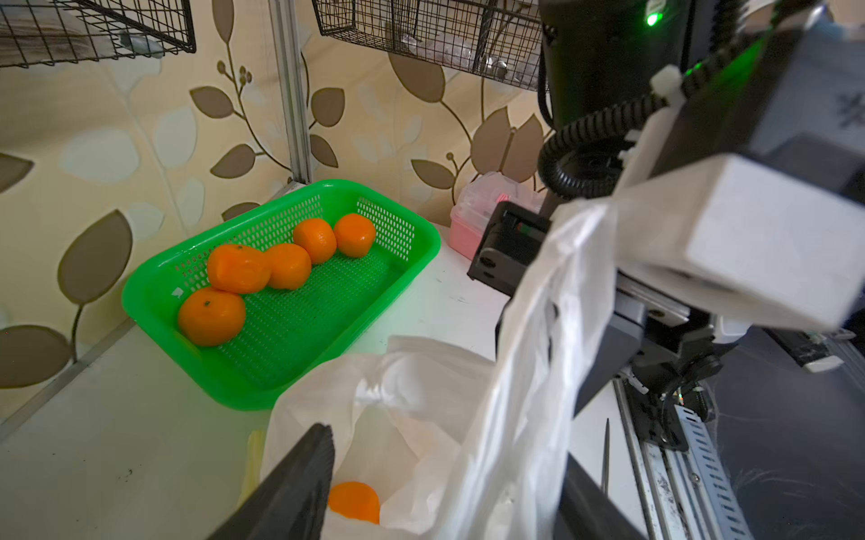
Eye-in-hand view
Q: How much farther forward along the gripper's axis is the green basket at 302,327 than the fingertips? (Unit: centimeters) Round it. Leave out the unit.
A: 30
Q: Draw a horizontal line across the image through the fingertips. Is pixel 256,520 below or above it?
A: below
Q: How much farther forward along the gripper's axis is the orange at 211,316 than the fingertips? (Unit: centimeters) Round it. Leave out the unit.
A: 26
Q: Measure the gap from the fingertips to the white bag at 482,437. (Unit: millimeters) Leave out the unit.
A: 21
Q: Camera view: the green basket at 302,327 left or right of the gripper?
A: left
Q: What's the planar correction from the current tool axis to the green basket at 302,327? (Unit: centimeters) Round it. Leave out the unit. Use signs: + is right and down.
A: [-19, 19]
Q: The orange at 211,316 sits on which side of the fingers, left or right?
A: left
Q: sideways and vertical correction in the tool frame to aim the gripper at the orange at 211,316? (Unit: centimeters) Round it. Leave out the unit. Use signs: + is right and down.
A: [-28, 14]
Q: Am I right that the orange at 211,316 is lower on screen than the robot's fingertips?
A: no
